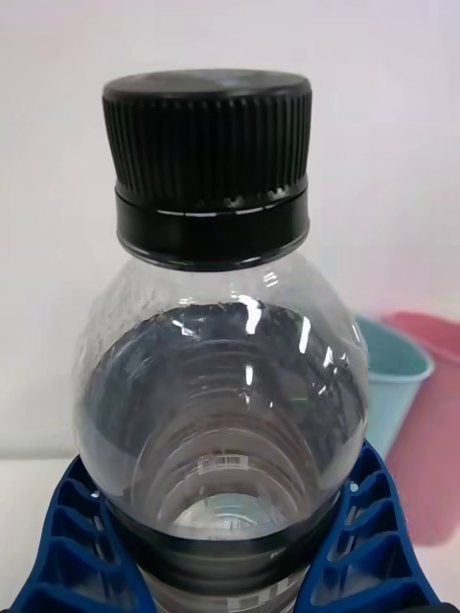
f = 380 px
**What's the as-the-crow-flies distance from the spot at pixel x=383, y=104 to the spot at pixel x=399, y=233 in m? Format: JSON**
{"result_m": 0.140}

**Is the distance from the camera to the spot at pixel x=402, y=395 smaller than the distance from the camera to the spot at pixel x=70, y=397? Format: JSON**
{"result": true}

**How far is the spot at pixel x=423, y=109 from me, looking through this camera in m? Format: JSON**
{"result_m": 0.389}

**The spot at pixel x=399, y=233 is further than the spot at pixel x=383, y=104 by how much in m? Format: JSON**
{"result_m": 0.062}

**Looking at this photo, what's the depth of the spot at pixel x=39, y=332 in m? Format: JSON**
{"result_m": 0.369}

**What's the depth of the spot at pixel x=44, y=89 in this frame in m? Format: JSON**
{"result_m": 0.297}

